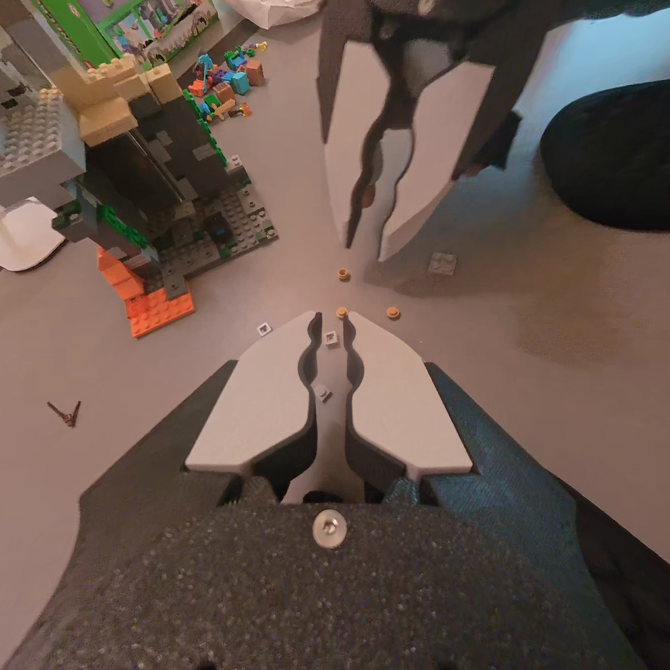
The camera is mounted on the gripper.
Camera-to-point at [648, 127] range? Tell me briefly. Around 189 mm.
The point at [669, 460] is it farther from camera than the point at [297, 517]? Answer yes or no. Yes.
Need the farther of the point at [432, 366] and the point at [464, 463] from the camera. Answer in a sentence. The point at [432, 366] is the farther one.
What's the distance from my viewpoint to the point at [654, 618]? Tell me briefly. Looks like 99 mm.
